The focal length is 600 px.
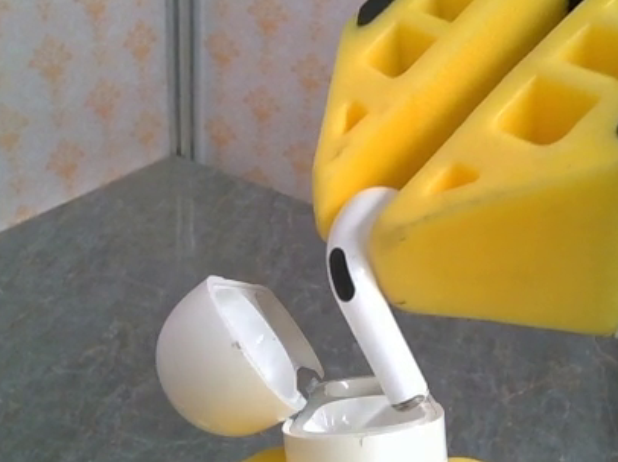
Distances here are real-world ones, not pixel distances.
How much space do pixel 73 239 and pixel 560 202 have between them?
0.696m

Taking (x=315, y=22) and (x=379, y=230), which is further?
(x=315, y=22)

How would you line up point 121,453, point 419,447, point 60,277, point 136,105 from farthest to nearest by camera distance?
point 136,105 > point 60,277 > point 121,453 > point 419,447

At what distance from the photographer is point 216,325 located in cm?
7.3

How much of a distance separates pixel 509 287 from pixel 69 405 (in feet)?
1.592

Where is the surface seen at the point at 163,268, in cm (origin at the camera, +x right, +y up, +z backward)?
(-15.7, -4.2, -67.0)

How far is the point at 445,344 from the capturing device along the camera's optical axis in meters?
0.600

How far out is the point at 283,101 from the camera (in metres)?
0.855

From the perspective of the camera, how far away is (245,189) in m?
0.850

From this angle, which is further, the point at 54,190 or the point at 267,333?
the point at 54,190

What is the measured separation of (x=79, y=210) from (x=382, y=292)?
2.392 feet

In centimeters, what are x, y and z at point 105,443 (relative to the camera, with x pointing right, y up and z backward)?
(-15.5, -16.3, -46.4)

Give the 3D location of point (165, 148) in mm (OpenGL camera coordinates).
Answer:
(-216, 125, -947)

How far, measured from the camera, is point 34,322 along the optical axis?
0.576 m

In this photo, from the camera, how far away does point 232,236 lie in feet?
2.432

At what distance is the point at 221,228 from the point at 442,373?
0.333 m

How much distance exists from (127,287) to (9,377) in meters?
0.149

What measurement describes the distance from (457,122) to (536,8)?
23 mm

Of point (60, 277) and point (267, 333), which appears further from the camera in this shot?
point (60, 277)

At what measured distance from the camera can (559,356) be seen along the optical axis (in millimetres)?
599

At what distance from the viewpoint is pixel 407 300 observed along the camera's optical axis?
87 mm

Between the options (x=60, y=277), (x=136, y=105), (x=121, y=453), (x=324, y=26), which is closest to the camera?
(x=121, y=453)

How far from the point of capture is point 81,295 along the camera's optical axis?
616mm
